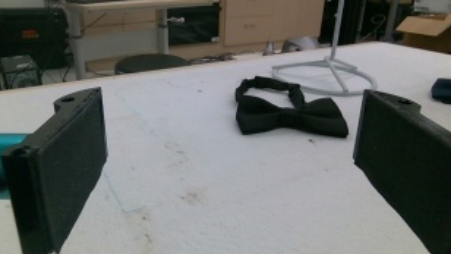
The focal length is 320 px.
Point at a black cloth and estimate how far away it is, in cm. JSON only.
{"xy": [314, 116], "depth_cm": 29.2}
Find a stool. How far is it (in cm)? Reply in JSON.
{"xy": [139, 63], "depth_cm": 131.2}
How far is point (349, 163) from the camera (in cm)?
24.5
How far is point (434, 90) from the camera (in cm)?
38.1
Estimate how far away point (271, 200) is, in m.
0.204
